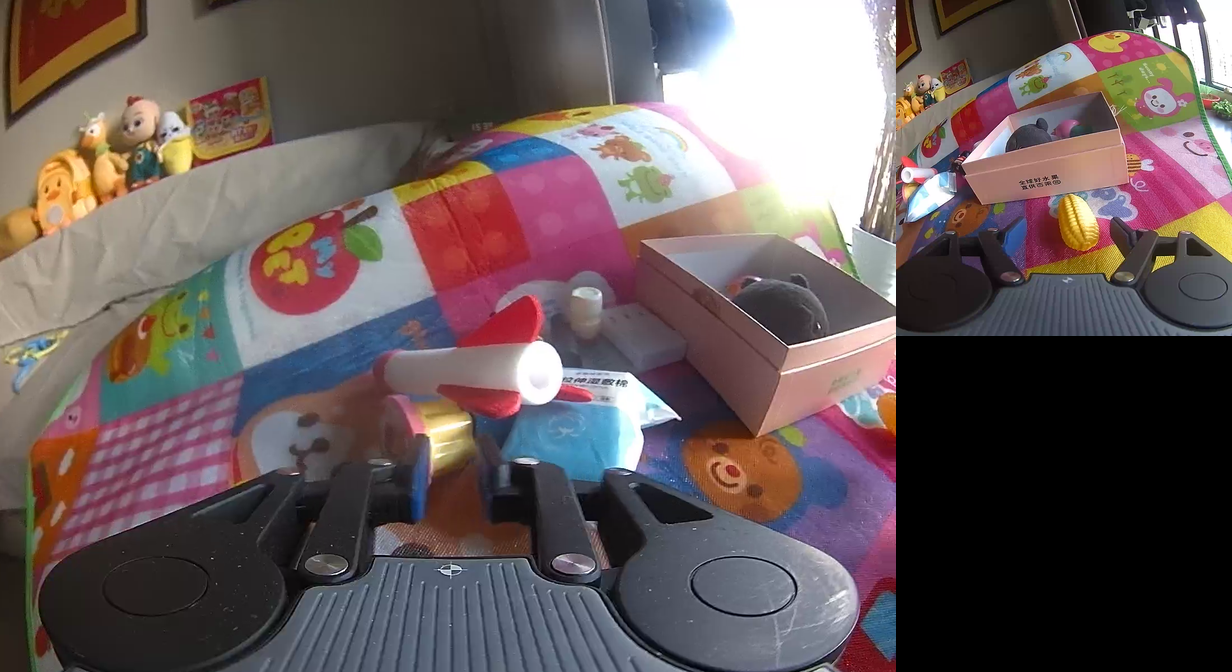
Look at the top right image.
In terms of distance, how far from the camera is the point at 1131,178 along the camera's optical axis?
22.0cm

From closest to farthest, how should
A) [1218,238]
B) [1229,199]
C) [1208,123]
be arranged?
[1218,238], [1229,199], [1208,123]

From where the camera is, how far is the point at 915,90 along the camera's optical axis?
112.9 centimetres

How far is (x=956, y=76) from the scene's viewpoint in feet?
3.654

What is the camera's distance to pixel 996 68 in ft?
3.644

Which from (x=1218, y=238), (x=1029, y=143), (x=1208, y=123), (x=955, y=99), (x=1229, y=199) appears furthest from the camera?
(x=955, y=99)

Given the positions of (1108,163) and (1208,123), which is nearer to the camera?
(1108,163)

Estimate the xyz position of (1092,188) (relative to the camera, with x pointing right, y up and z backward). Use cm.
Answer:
(3.3, -2.4, -22.0)

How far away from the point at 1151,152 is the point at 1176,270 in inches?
8.93

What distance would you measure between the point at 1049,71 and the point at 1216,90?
7.654 feet

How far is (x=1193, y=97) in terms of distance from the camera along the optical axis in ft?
1.092

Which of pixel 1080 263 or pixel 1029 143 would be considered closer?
pixel 1080 263

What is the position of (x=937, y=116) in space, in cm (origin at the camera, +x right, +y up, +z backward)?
(-84.5, 35.0, -106.0)

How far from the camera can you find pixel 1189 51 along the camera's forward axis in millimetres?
2007

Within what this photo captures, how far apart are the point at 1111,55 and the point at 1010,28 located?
1.000m

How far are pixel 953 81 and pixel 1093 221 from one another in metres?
1.444

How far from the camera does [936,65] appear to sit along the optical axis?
107.0 cm

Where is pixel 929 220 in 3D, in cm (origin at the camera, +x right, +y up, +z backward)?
(-22.6, -8.4, -25.9)

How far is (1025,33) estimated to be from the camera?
1015mm

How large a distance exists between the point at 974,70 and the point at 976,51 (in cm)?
14.1

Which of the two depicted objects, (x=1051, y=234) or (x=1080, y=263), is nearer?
(x=1080, y=263)

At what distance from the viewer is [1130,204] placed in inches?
7.38

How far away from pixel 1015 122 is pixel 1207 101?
84.28 inches
